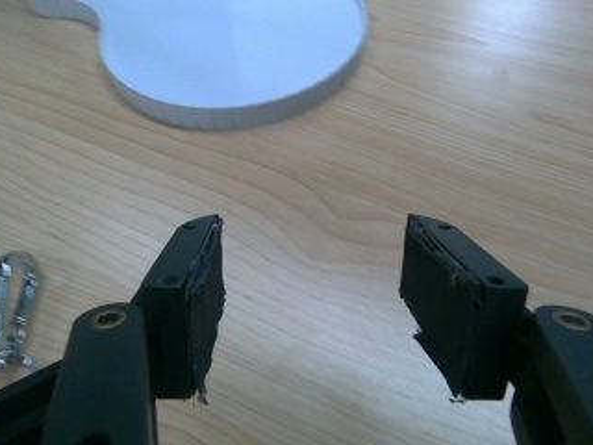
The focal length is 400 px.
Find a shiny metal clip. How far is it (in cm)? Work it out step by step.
Position in the image: (2, 353)
Edges: (0, 367), (32, 256)
Size in the image = sqrt((32 - 0)**2 + (367 - 256)**2) = 116 px
Real size ~ 4.6 cm
Distance = focal length * real size / size in the image = 400 * 4.6 / 116 = 15.9 cm
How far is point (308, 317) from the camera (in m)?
0.165
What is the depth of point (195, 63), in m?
0.234
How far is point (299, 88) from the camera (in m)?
0.218
